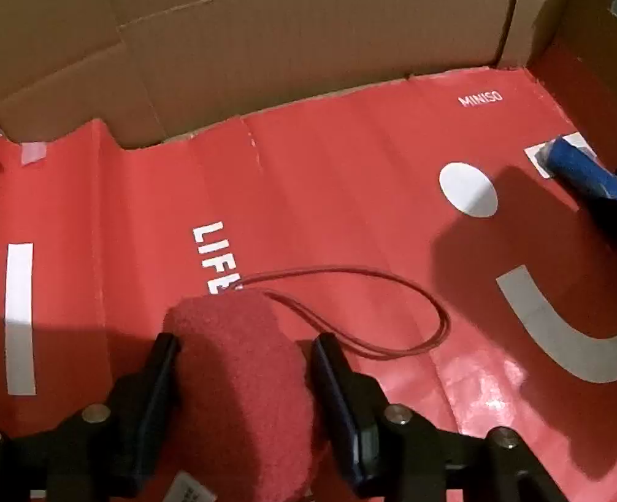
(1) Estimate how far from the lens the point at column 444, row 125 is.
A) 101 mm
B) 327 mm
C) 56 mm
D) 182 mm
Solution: D)
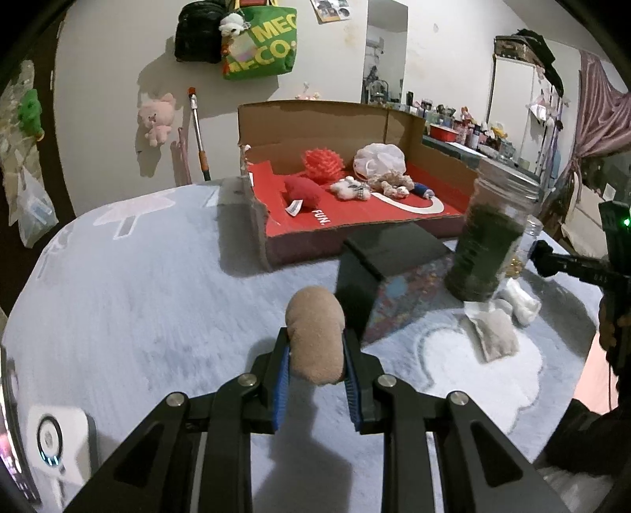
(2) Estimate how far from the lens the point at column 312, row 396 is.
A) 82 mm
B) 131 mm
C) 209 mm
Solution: B)
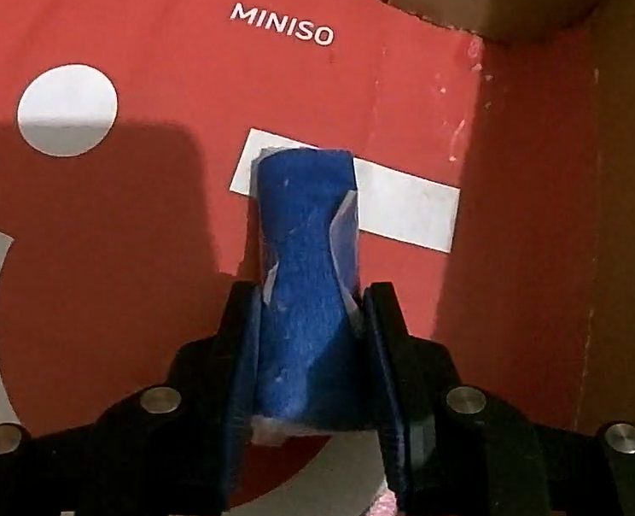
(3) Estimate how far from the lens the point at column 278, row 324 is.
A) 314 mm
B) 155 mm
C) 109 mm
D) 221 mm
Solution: C)
